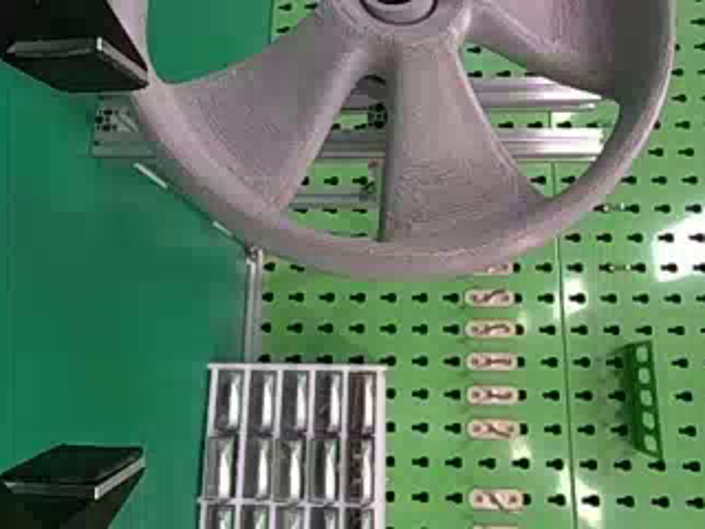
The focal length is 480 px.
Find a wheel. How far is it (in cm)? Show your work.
Pixel: (234, 124)
Endpoints: (153, 138), (646, 138)
Size in the image = 646 - 153 = 493 px
True size ≈ 23.0 cm
Distance = focal length * true size / size in the image = 480 * 23.0 / 493 = 22.4 cm
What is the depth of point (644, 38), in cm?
24.1
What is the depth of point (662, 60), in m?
0.232
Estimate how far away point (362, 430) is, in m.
0.574
